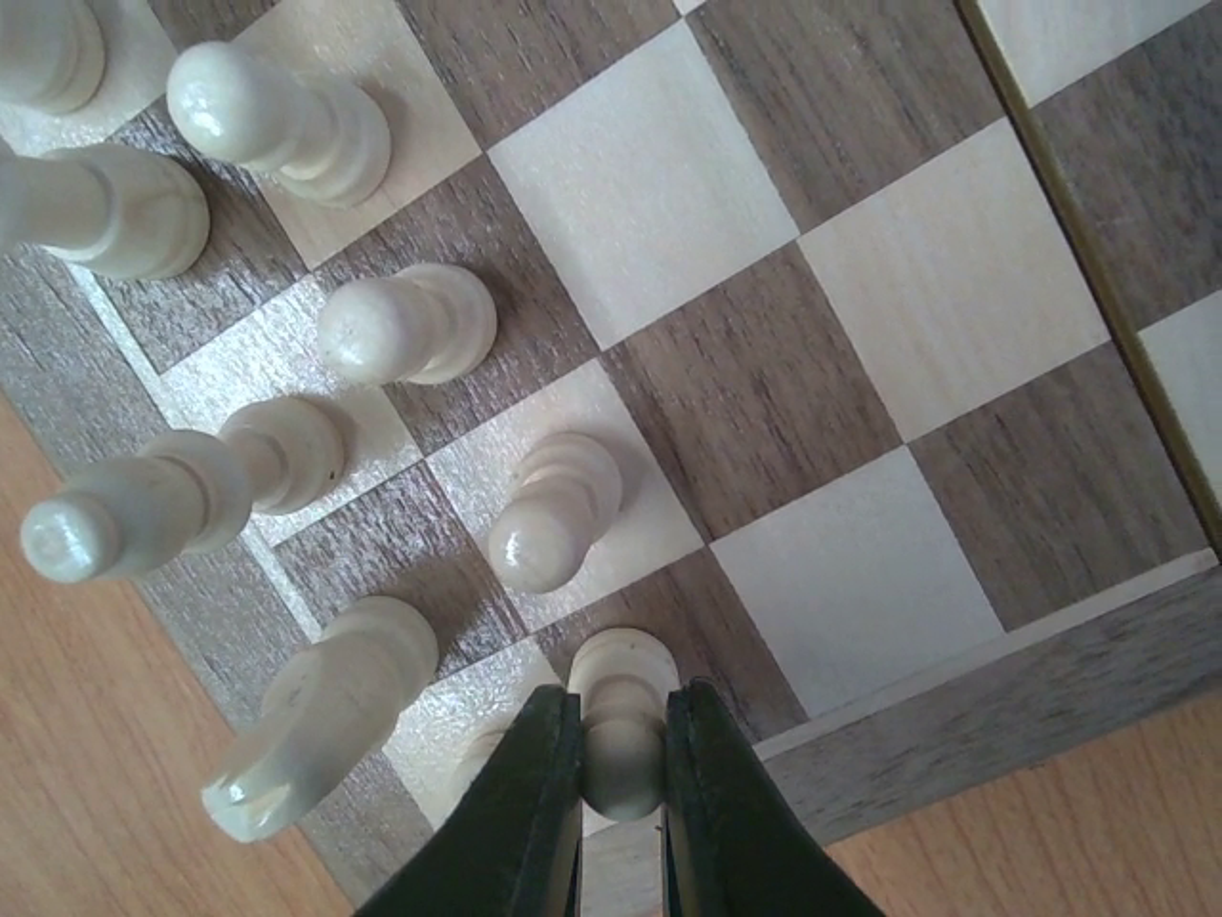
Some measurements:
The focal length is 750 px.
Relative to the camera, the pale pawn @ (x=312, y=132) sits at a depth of 3.4in.
